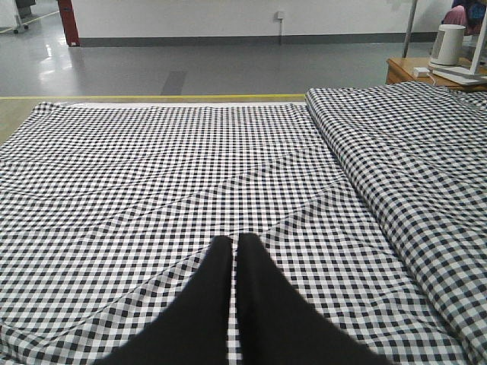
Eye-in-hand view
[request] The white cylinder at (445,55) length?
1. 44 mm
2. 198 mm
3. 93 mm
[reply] 2. 198 mm
